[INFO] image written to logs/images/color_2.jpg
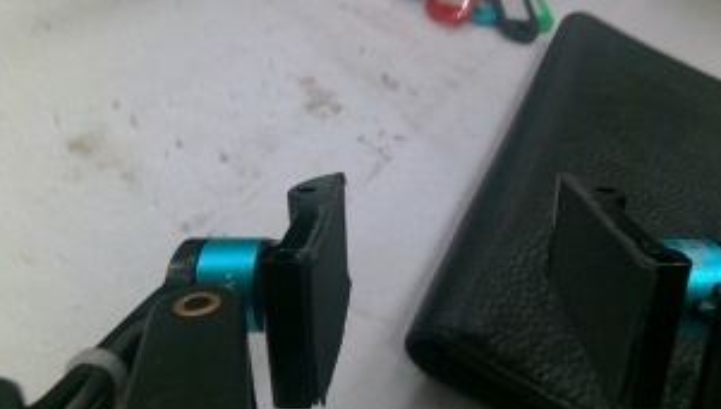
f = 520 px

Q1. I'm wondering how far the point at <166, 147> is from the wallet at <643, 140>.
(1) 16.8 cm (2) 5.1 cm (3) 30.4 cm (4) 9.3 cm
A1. 1

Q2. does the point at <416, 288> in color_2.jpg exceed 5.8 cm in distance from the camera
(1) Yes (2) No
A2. 1

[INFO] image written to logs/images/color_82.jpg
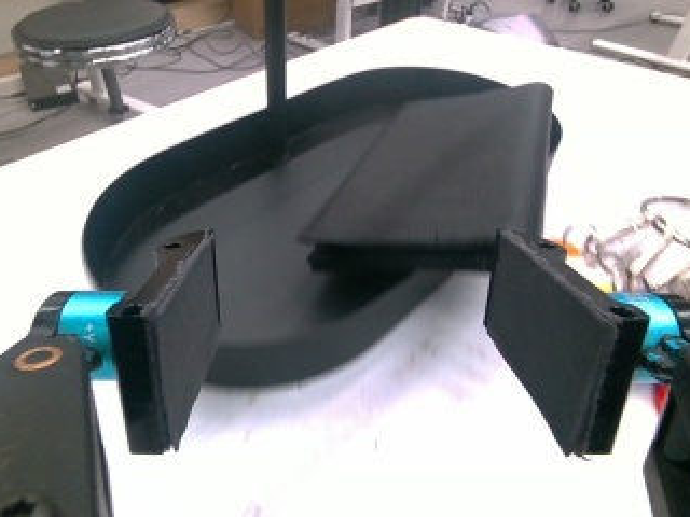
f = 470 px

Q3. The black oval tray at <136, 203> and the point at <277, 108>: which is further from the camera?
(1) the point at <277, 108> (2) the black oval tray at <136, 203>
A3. 1

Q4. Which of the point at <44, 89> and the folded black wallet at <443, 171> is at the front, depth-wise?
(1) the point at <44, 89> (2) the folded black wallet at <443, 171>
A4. 2

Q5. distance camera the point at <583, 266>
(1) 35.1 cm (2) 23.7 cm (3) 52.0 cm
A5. 2

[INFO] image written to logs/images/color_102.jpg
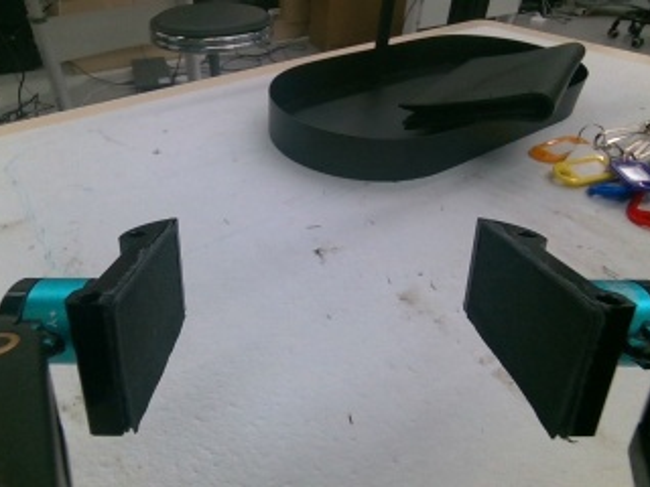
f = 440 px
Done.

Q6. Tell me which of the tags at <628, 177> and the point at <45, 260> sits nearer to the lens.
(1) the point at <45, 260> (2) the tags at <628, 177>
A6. 1

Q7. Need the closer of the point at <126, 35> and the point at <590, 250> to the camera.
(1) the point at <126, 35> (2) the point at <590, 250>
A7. 2

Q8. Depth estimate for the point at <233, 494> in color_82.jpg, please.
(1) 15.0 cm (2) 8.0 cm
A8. 1

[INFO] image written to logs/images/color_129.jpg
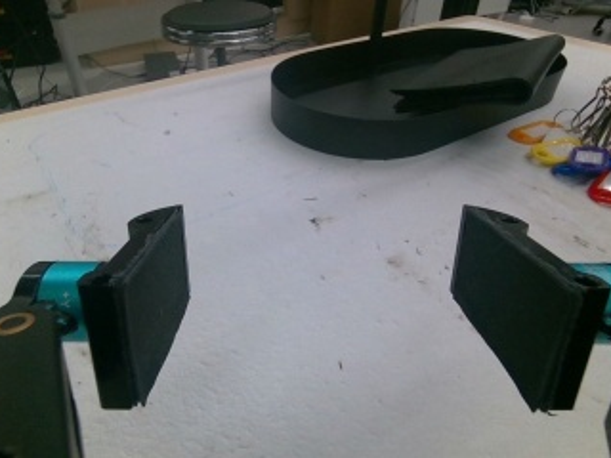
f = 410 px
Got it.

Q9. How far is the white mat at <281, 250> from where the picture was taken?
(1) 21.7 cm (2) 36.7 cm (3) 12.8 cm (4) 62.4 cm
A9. 1

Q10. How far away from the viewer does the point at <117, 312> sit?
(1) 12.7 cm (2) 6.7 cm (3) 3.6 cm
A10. 2

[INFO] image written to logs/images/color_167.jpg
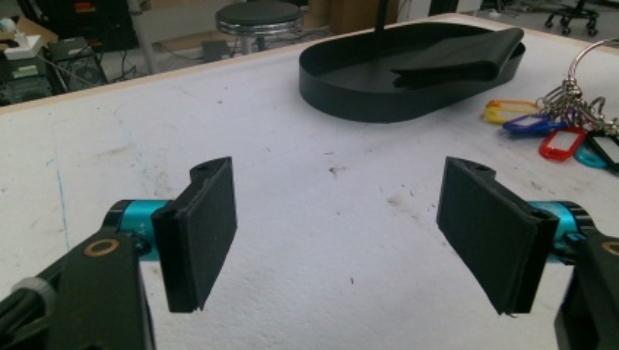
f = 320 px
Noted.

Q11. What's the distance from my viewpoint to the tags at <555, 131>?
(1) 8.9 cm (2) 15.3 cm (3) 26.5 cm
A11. 3

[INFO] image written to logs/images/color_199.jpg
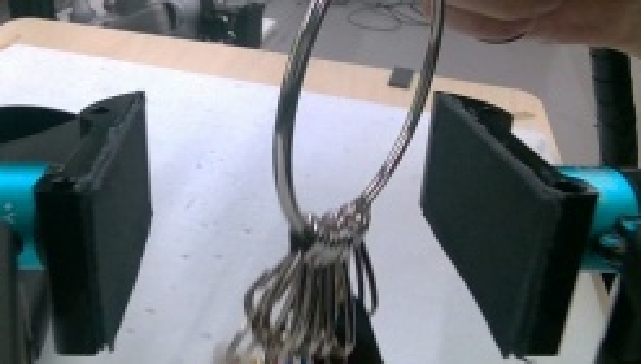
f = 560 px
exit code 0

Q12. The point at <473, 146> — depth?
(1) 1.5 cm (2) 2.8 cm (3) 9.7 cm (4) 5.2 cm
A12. 3

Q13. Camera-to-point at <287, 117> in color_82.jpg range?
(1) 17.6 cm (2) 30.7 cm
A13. 2

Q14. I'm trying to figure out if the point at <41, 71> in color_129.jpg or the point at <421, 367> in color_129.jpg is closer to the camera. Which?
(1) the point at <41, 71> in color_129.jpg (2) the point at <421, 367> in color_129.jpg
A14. 2

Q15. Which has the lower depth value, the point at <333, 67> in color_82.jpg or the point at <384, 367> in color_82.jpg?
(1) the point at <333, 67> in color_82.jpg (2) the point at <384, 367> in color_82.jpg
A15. 2

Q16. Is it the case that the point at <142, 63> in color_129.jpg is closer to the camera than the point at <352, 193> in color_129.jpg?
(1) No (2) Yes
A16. 1

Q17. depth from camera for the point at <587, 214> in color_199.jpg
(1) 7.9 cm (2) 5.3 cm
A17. 1

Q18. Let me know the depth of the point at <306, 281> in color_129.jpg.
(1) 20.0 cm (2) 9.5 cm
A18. 1

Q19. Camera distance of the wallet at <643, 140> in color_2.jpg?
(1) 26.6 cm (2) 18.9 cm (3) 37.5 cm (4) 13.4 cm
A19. 2

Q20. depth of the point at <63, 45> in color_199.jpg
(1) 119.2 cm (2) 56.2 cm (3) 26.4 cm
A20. 2

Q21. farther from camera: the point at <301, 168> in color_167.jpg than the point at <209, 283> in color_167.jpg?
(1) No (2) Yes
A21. 2

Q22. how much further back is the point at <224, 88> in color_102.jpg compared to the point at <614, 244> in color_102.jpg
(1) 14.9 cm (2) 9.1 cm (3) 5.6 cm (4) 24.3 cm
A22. 1

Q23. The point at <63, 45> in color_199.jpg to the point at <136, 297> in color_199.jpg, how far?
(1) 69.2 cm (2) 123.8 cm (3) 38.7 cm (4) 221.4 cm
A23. 3

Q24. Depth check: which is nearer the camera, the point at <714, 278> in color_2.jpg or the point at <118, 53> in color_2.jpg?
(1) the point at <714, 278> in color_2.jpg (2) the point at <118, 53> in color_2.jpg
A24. 1

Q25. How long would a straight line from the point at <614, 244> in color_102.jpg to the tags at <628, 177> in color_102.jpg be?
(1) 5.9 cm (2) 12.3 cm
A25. 1

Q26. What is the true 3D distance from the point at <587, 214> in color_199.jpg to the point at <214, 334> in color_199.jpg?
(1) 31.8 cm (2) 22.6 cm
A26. 2

